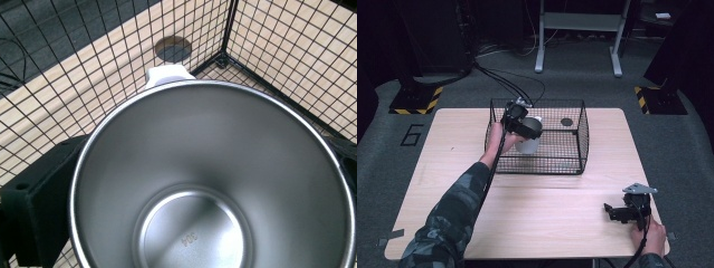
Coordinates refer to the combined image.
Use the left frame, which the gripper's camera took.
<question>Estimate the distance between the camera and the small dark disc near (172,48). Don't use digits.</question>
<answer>thirty-two centimetres</answer>
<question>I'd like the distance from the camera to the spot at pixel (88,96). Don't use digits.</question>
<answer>twenty-eight centimetres</answer>
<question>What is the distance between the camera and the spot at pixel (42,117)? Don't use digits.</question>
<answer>twenty-seven centimetres</answer>
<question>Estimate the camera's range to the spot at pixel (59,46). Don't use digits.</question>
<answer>one hundred fourteen centimetres</answer>
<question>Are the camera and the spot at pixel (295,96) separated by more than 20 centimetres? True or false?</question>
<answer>true</answer>
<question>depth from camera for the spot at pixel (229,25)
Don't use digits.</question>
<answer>twenty-eight centimetres</answer>
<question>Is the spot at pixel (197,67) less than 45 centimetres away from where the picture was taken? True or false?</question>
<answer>true</answer>
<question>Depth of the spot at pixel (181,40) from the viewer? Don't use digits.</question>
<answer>thirty-two centimetres</answer>
